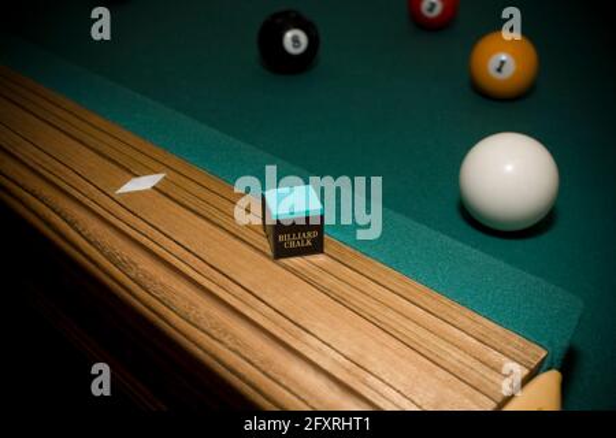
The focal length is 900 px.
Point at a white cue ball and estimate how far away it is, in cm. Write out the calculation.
Location: (508, 182)
Opposite edges: (460, 186), (557, 177)
Size in pixels = sqrt((557 - 460)^2 + (186 - 177)^2) = 97 px
Real size: about 5.9 cm
Distance = focal length * real size / size in pixels = 900 * 5.9 / 97 = 54.7 cm
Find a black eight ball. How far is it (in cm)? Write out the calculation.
Location: (288, 43)
Opposite edges: (279, 13), (296, 71)
Size in pixels = sqrt((296 - 279)^2 + (71 - 13)^2) = 60 px
Real size: about 4.9 cm
Distance = focal length * real size / size in pixels = 900 * 4.9 / 60 = 73.5 cm
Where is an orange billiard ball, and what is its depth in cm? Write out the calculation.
Location: (504, 66)
Opposite edges: (471, 60), (538, 70)
Size in pixels = sqrt((538 - 471)^2 + (70 - 60)^2) = 68 px
Real size: about 5.1 cm
Distance = focal length * real size / size in pixels = 900 * 5.1 / 68 = 67.5 cm
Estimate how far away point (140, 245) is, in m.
0.470
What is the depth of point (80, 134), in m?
0.562
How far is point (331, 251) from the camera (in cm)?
46.7
